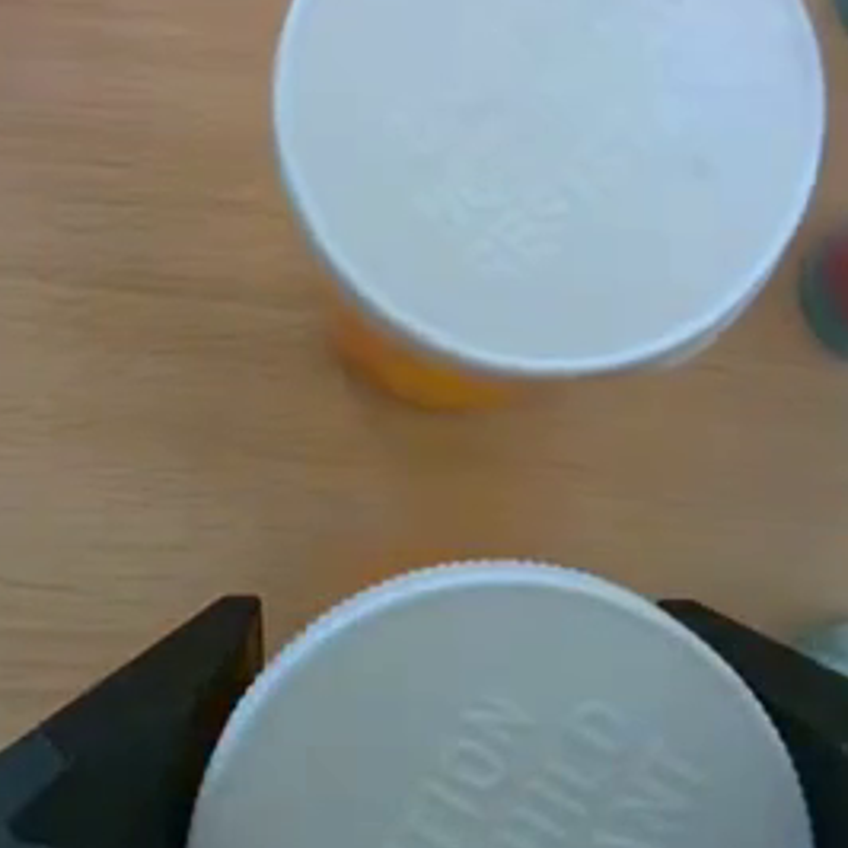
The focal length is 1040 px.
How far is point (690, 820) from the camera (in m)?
0.078
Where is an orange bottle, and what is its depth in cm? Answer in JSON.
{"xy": [549, 119], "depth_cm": 8.4}
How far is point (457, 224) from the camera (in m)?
0.083
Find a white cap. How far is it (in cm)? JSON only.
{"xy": [502, 836], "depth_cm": 8.0}
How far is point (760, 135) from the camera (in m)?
0.084
